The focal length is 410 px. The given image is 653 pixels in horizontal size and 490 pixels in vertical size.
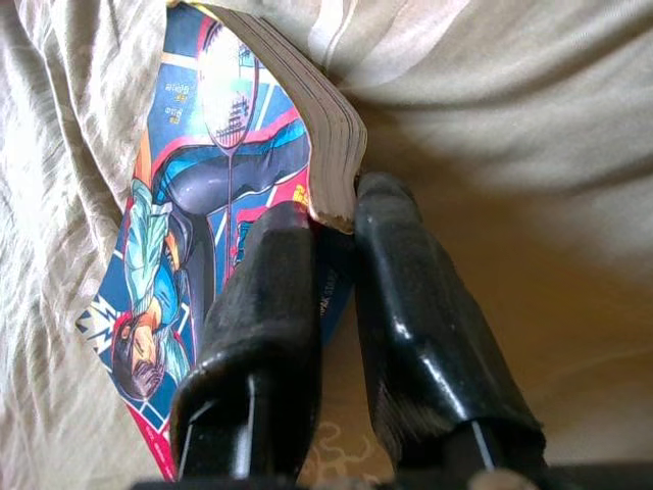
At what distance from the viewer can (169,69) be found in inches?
7.10

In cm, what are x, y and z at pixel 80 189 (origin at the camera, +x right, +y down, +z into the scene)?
(-15.0, -3.2, 24.8)

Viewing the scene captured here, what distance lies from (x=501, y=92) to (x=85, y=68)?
253 mm

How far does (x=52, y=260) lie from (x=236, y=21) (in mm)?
209

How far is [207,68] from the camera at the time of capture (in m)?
0.157

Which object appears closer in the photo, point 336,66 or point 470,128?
point 470,128

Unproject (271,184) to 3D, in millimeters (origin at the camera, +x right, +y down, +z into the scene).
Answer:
(-17, -19, 133)

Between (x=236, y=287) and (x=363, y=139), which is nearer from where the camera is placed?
(x=236, y=287)

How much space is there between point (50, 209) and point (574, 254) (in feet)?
0.984

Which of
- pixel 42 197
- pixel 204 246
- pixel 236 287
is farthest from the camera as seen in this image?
pixel 42 197

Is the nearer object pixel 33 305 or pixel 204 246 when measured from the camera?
pixel 204 246

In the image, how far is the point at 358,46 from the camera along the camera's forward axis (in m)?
0.123

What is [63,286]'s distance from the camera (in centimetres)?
25.9

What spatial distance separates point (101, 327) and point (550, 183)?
259mm

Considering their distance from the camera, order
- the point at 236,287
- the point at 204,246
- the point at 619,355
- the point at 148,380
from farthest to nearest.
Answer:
the point at 148,380, the point at 204,246, the point at 619,355, the point at 236,287

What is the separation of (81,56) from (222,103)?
0.535 feet

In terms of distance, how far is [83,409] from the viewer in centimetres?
27.4

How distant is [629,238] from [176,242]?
17.1cm

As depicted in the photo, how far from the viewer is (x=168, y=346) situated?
0.625 ft

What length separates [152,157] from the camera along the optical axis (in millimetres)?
200

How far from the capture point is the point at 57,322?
0.897 ft

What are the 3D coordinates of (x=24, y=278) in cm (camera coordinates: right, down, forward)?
(-21.9, 2.6, 29.6)

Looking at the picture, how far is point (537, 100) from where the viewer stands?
93mm
